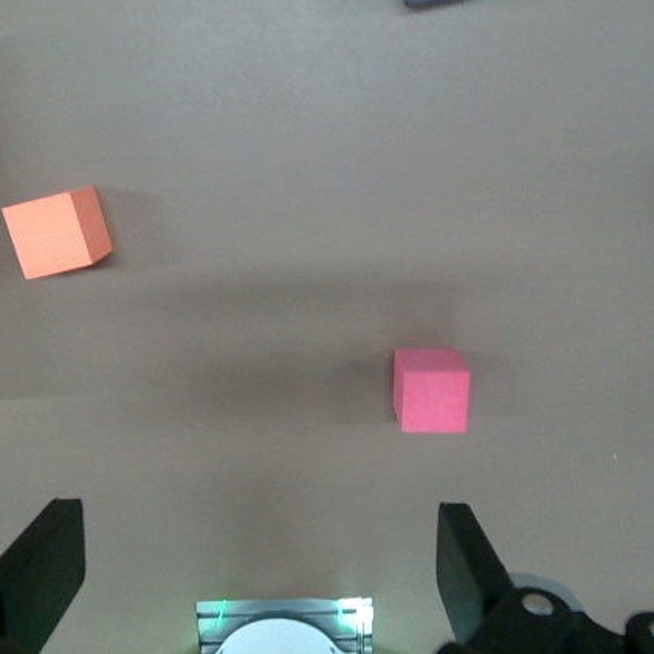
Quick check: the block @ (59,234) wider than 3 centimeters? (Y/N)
Y.
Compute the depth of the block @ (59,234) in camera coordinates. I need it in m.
Approximately 0.496 meters.
